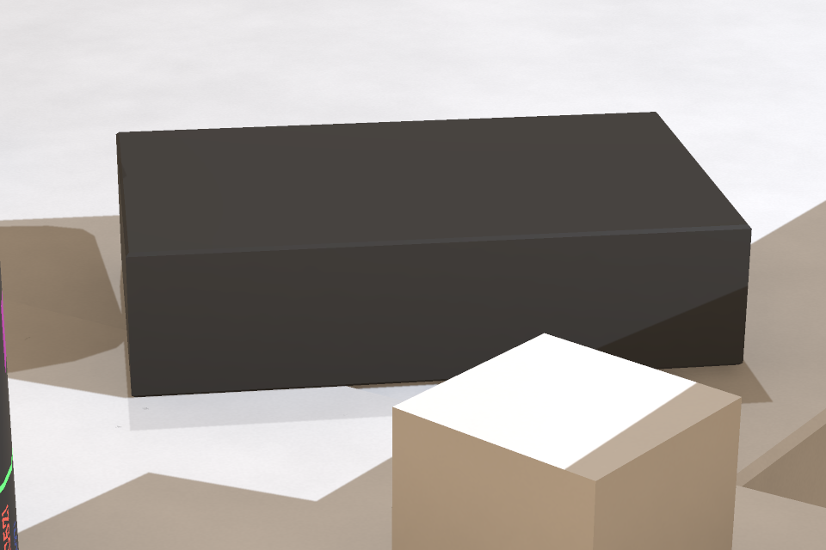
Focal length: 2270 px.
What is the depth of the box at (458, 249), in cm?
52.3
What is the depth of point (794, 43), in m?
0.811
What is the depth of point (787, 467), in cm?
50.7
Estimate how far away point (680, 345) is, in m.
0.536
